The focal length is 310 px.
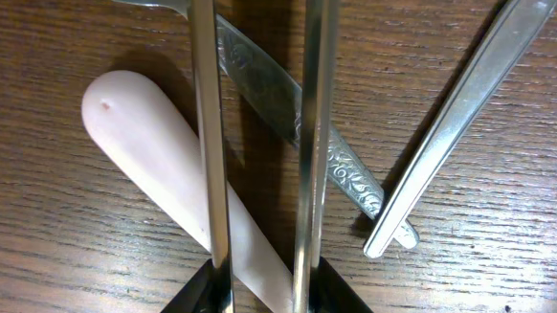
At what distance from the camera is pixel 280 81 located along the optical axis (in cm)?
7.6

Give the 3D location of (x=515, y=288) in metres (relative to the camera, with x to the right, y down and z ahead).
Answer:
(0.074, 0.041, 0.097)

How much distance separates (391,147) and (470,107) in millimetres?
21

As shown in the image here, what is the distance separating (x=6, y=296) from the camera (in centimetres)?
10.5

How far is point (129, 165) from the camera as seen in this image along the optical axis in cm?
7.7

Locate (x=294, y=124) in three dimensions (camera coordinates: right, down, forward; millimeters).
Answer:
(4, -8, 80)

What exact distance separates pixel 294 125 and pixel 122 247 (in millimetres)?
67

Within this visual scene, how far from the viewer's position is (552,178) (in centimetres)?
8.4

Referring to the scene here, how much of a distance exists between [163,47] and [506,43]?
80mm

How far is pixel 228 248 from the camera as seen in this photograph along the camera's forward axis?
8.6 cm

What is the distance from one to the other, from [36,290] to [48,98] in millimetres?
71

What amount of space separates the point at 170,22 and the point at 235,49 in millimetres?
17

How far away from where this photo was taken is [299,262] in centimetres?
9.4

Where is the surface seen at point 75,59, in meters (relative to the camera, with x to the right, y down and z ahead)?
(-0.051, -0.024, 0.076)

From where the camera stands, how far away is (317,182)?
0.277 ft

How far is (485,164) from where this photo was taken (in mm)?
83

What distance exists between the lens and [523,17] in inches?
2.77

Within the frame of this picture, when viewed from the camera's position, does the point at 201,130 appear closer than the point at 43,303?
Yes

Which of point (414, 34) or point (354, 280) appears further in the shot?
point (354, 280)

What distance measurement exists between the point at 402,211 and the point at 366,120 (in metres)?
0.028

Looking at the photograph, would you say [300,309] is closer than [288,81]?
No
